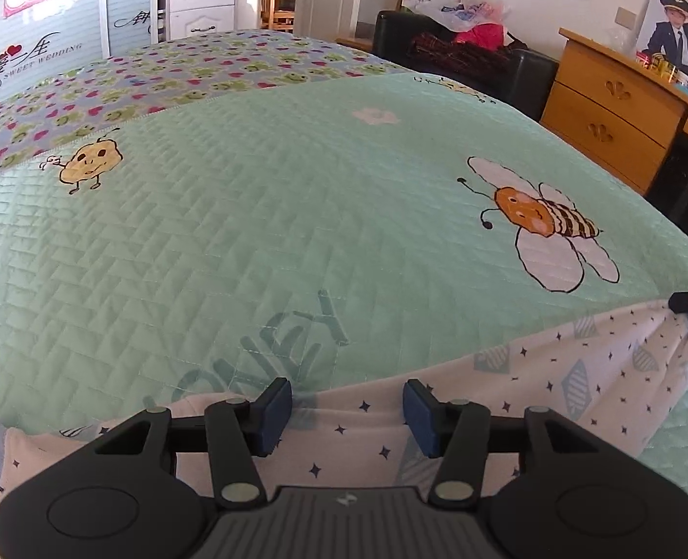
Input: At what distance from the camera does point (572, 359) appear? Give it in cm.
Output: 18.1 centimetres
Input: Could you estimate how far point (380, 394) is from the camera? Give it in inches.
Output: 6.2 inches
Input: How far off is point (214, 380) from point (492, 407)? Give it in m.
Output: 0.131 metres
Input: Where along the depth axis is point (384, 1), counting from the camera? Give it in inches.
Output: 68.4 inches
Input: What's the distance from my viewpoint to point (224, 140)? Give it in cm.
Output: 32.9 centimetres
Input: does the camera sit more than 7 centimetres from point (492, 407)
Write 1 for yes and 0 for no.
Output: 1
